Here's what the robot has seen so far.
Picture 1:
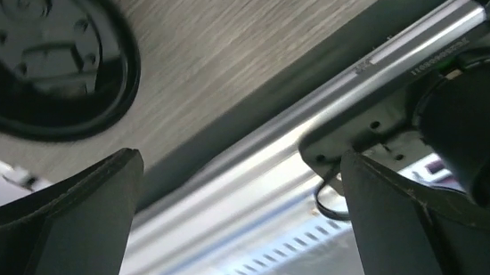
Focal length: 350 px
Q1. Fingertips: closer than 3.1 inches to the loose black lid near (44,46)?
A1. no

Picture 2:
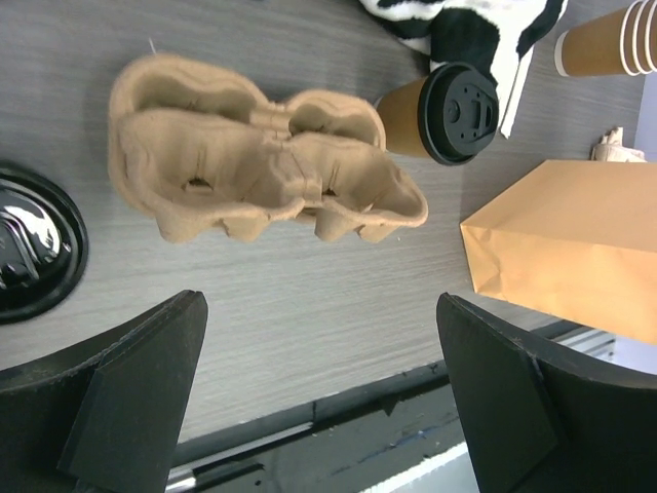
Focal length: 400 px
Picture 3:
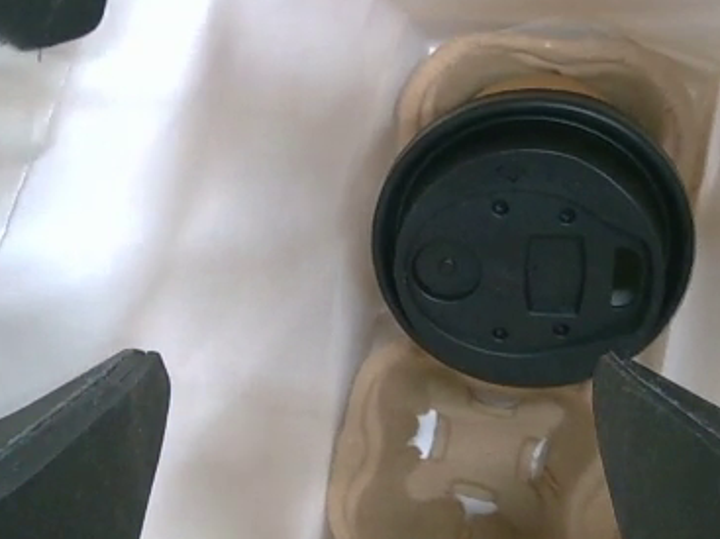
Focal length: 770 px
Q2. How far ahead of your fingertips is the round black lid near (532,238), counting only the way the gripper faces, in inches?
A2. ~2.4 inches

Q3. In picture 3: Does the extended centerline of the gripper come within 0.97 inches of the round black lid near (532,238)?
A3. no

